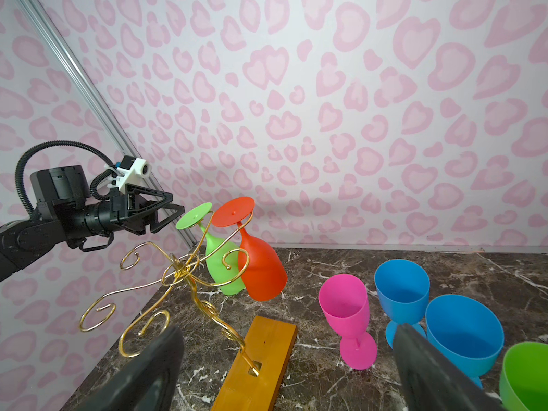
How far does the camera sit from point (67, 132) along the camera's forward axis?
73.2 centimetres

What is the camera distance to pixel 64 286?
711mm

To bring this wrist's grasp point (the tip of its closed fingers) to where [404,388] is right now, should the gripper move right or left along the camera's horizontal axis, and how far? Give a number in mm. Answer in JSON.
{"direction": "right", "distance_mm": 45}

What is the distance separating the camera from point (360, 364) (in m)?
0.441

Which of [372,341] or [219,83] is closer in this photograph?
[372,341]

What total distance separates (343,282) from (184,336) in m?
0.495

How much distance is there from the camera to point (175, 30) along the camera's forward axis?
576mm

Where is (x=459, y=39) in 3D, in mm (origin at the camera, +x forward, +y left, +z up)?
(376, -317, 266)

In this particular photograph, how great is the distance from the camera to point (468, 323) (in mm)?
320

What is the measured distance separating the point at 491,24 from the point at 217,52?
53.5cm

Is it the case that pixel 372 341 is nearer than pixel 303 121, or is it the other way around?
pixel 372 341

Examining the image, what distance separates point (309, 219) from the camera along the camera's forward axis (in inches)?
28.81

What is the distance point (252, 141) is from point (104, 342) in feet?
2.561

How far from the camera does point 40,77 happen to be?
69.0 cm

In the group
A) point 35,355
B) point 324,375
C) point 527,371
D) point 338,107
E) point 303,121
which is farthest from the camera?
point 35,355

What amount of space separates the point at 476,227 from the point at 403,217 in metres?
0.161

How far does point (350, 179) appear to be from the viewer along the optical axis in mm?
600

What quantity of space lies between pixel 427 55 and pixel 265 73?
13.08 inches

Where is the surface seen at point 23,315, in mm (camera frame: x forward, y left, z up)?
(639, 657, -271)

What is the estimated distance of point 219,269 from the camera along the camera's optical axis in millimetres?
451

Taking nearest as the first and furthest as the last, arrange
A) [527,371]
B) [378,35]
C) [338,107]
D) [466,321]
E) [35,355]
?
1. [527,371]
2. [466,321]
3. [378,35]
4. [338,107]
5. [35,355]

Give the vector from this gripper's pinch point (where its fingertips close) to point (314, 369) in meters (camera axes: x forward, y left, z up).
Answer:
(0.375, -0.081, -0.267)

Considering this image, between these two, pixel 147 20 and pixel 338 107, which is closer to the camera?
pixel 338 107

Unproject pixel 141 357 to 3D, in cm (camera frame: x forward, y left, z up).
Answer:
(7.6, 4.2, -4.6)

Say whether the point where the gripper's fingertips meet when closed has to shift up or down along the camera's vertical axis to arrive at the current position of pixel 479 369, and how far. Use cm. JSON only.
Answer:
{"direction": "down", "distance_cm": 14.1}

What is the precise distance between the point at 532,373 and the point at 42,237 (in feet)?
2.327

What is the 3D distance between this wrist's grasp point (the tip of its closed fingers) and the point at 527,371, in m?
0.372
